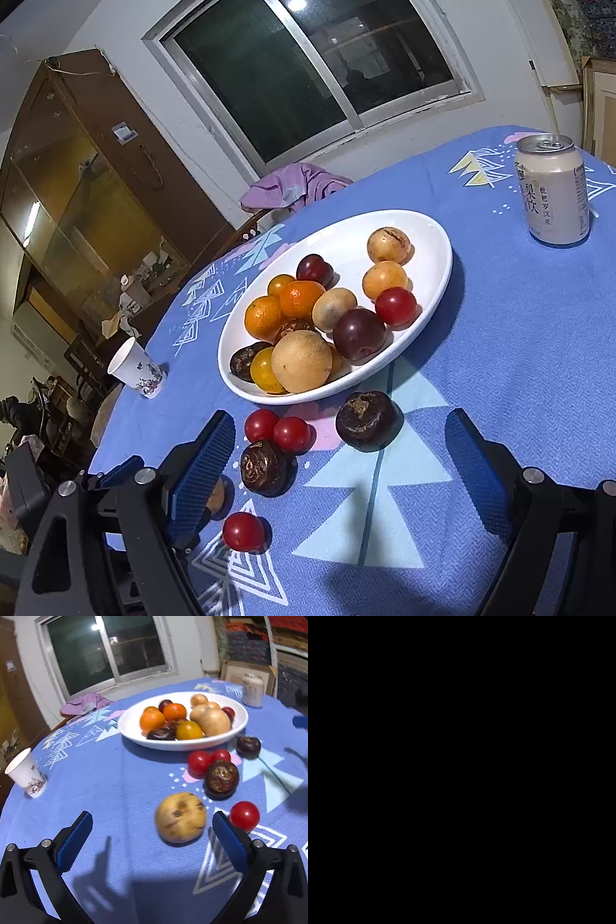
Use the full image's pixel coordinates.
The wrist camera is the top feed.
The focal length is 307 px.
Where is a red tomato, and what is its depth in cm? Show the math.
Position in the image: (395, 305)
Endpoints: (382, 321), (411, 291)
Apparent span = √((411 − 382)² + (321 − 291)²) = 42 px
Real span ≈ 3.1 cm
Distance from the camera = focal length × real span ÷ apparent span = 307 × 3.1 ÷ 42 = 22.7 cm
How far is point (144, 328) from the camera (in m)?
1.275
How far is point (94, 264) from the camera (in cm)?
135.3
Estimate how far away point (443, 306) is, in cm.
24.2
